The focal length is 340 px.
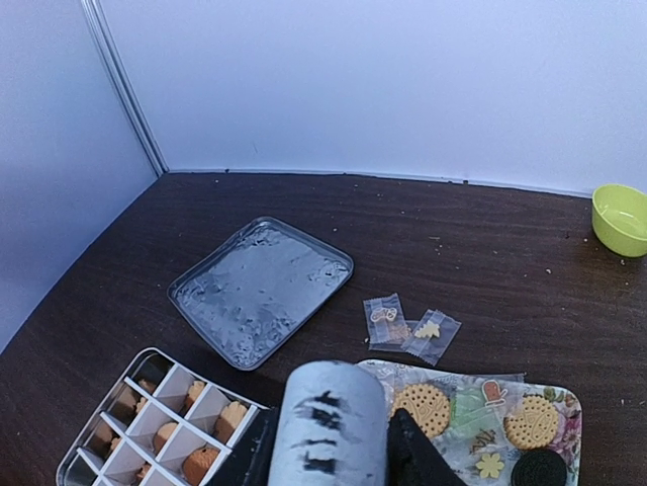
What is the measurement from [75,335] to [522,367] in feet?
1.885

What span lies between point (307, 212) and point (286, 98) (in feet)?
0.657

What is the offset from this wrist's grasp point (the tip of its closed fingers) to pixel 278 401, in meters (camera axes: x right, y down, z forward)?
(-0.049, 0.096, 0.204)

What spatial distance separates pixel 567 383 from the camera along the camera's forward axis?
0.792ft

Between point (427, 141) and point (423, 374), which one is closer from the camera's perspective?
point (423, 374)

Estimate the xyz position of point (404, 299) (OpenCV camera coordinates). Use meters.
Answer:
(0.082, 0.062, 0.357)

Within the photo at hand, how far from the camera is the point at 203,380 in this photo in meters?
0.264

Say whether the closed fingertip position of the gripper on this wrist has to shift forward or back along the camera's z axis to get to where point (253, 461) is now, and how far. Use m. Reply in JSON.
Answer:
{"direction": "back", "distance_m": 0.028}

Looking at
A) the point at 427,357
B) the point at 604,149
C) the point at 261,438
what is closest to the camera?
the point at 261,438

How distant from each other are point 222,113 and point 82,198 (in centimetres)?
35.7

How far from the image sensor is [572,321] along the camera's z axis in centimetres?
28.5

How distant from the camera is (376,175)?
56.9cm

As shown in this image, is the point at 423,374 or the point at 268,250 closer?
the point at 423,374

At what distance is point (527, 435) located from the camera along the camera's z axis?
0.688ft

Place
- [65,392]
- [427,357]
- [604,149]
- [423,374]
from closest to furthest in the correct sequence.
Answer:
[423,374] → [427,357] → [65,392] → [604,149]

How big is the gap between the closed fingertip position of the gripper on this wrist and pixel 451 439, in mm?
199

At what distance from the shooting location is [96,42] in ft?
1.793

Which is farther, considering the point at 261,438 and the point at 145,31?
the point at 145,31

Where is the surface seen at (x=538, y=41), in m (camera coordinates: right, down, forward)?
(0.270, -0.256, 0.332)

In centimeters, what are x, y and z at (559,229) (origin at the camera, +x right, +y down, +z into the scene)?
(30.4, -1.5, 38.1)

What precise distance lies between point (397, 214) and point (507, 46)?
0.919ft

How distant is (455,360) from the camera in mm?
291

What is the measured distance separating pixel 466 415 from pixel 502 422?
0.104 feet

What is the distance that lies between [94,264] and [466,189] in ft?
2.120

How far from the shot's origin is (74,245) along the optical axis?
587 millimetres

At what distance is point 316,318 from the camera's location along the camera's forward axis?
36.2cm

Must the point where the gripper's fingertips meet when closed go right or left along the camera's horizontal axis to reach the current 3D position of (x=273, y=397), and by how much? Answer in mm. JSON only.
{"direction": "left", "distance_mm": 54}
